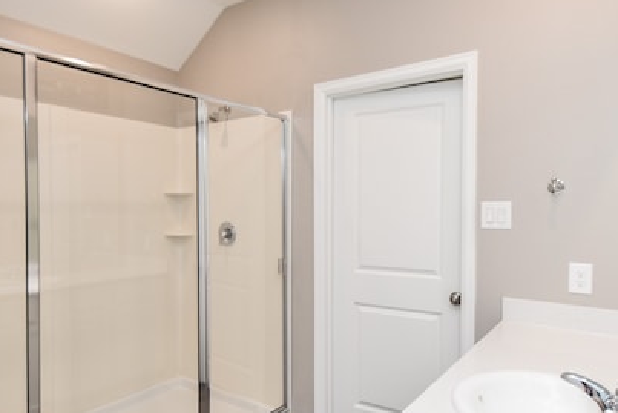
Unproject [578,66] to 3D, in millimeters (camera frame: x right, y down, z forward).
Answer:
(1053, -547, 1870)

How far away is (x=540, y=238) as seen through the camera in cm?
194

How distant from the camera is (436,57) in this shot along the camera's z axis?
220 cm

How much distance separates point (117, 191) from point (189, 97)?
35.8 inches

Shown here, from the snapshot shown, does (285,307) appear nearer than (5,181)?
No

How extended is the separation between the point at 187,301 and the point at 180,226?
1.67 ft

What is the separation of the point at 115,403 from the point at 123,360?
0.87 ft

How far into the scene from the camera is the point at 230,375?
277cm

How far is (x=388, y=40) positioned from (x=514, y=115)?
0.74 m

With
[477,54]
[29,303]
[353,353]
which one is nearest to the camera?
[29,303]

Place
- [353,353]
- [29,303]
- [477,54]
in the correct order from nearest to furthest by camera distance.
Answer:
[29,303] → [477,54] → [353,353]

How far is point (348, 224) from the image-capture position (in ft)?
8.38

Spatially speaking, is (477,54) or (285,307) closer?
(477,54)

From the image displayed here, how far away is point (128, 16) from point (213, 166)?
3.57 ft

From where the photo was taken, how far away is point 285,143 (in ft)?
8.75

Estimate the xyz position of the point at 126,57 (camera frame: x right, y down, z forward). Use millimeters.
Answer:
(-1196, -967, 2881)

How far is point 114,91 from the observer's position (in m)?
2.57

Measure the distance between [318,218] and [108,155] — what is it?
1.36 meters

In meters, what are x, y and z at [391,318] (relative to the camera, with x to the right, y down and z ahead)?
(0.43, 0.60, 2.44)

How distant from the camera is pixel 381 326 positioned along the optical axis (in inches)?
97.5

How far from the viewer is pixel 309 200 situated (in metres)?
2.61

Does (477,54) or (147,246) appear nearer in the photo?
(477,54)

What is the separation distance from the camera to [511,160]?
6.59 ft
